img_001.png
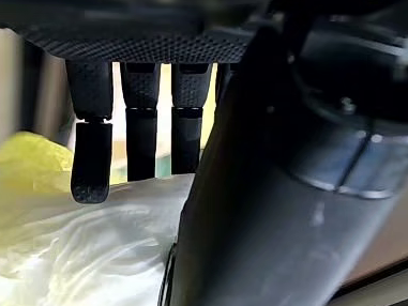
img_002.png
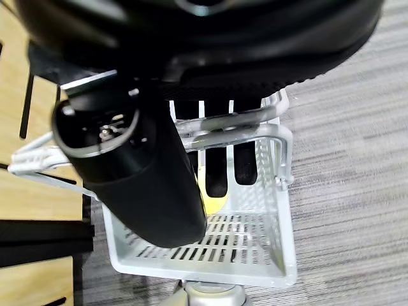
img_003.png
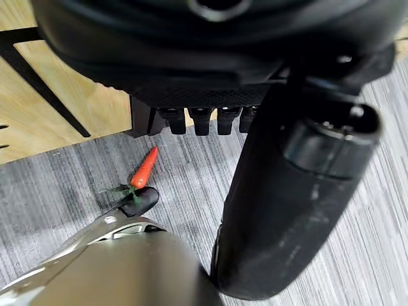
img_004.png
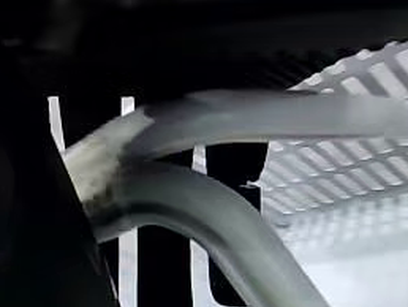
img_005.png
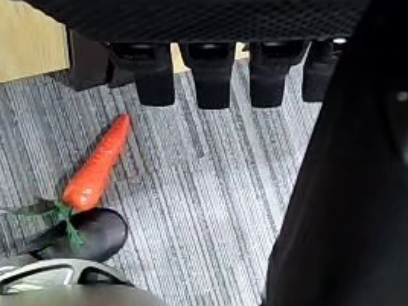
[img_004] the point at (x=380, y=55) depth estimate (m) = 0.27
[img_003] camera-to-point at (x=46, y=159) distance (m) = 0.56
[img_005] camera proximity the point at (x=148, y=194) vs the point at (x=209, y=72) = point at (x=209, y=72)
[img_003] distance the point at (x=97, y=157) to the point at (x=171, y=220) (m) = 0.30
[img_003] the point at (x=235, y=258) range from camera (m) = 0.07
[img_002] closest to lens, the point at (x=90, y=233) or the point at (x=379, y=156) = point at (x=379, y=156)
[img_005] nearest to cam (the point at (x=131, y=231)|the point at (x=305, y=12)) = point at (x=305, y=12)
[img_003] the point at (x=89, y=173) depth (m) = 0.59
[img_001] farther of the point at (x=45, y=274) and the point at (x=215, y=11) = point at (x=45, y=274)
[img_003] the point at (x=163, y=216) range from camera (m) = 0.62
